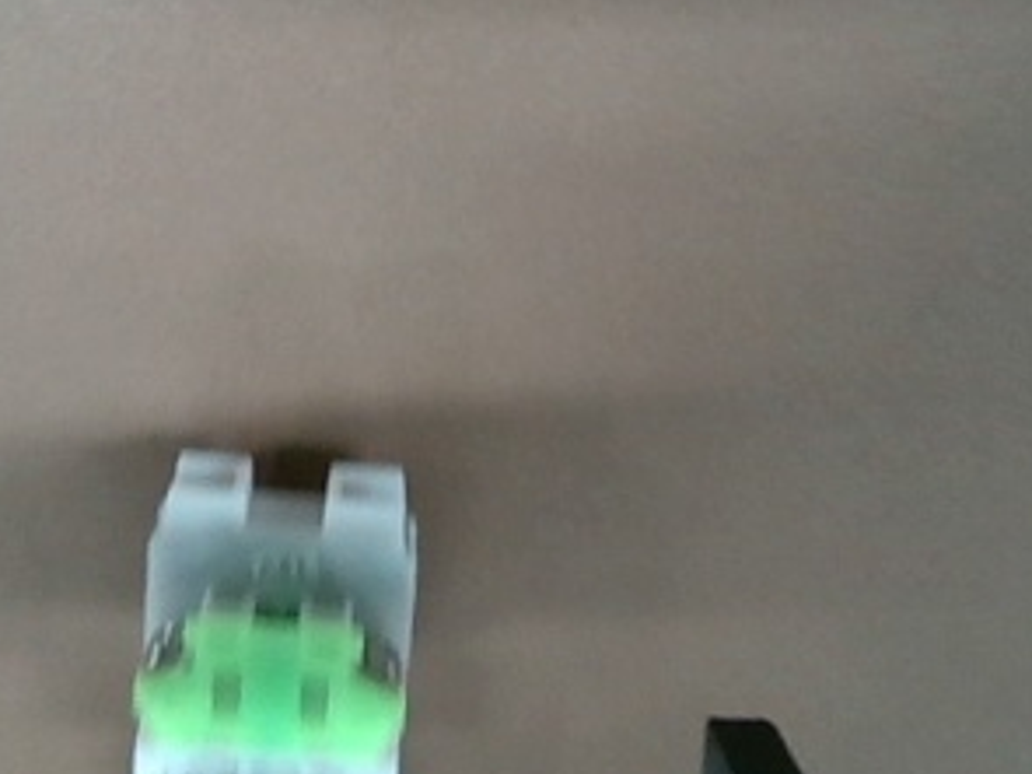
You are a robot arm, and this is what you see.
Prompt: What's the depth to the green connector seen at x=264, y=684?
(a) 28.1cm (b) 18.2cm
Response: (b) 18.2cm

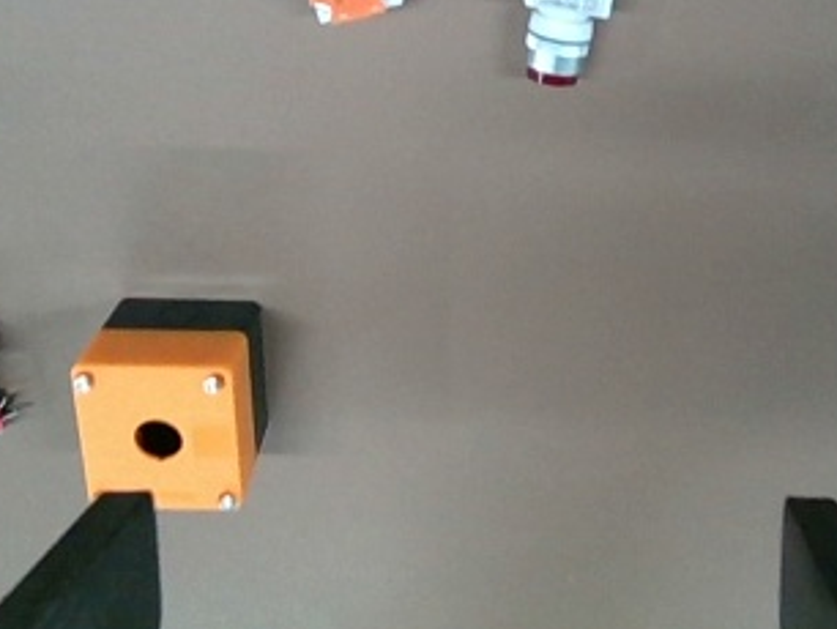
Prompt: What's the depth to the orange block seen at x=173, y=376?
(a) 71.3cm (b) 108.8cm (c) 46.7cm
Response: (c) 46.7cm

